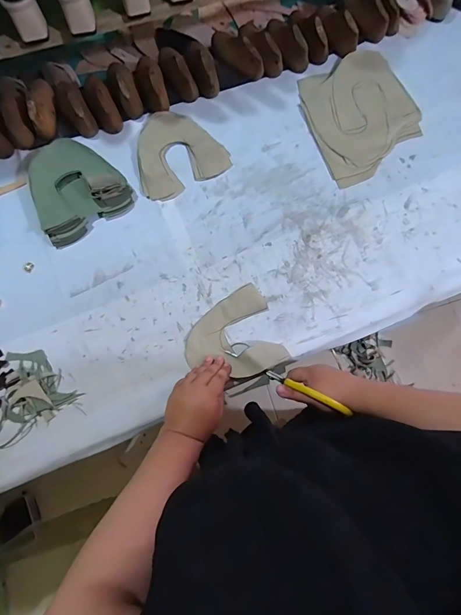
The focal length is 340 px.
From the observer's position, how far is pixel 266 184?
66.9cm

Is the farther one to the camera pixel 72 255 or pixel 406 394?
pixel 72 255

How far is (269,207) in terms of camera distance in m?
0.656

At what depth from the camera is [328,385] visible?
514 millimetres

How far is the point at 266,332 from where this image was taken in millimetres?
595

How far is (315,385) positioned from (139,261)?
14.71 inches

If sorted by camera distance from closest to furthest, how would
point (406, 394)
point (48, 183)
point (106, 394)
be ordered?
point (406, 394) < point (106, 394) < point (48, 183)

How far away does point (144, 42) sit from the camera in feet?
2.970

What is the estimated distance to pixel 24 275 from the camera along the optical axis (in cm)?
62.3

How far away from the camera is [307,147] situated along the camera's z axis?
68.6 centimetres

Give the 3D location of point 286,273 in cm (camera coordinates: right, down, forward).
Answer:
(10.1, -6.2, 62.4)

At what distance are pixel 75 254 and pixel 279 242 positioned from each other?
37.5cm

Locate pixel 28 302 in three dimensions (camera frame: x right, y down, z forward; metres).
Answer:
(-0.359, -0.009, 0.613)

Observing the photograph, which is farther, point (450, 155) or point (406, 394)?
point (450, 155)

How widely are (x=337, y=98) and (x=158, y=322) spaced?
580 mm

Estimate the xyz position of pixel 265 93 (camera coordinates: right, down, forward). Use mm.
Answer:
(72, -447, 720)

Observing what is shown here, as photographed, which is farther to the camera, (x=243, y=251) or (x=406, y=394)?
(x=243, y=251)

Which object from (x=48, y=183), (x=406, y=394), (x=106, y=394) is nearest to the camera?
(x=406, y=394)

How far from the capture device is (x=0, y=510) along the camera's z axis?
1230 millimetres

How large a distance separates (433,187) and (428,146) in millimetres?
87

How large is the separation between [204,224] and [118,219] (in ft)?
0.536

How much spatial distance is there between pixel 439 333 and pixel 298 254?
1060 mm

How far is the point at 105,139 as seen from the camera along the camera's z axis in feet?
2.295
